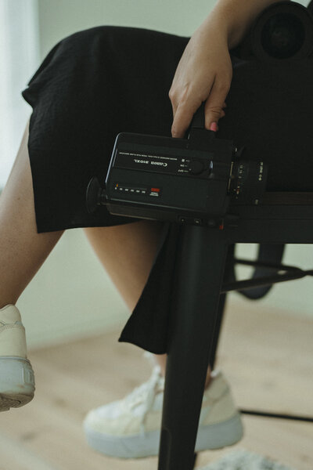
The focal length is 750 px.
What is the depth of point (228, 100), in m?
0.91
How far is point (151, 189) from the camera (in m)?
0.85
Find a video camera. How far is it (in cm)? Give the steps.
Pixel: (178, 177)
Edge pixels: (90, 182), (265, 174)
Apparent size = sqrt((265 - 90)^2 + (182 - 174)^2) = 175 px
Actual size: about 20.0 cm
Depth = focal length * actual size / apparent size = 750 * 20.0 / 175 = 85.7 cm
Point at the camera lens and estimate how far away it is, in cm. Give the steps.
Pixel: (282, 35)
Edge pixels: (271, 56), (294, 15)
Apparent size = sqrt((294 - 271)^2 + (56 - 15)^2) = 47 px
Actual size: about 6.0 cm
Depth = focal length * actual size / apparent size = 750 * 6.0 / 47 = 95.7 cm
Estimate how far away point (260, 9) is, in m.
0.97
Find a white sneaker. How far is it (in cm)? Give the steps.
Pixel: (146, 416)
Edge pixels: (84, 428), (237, 411)
Apparent size = sqrt((237 - 84)^2 + (428 - 411)^2) = 154 px
Actual size: about 23.4 cm
Depth = focal length * actual size / apparent size = 750 * 23.4 / 154 = 114.0 cm
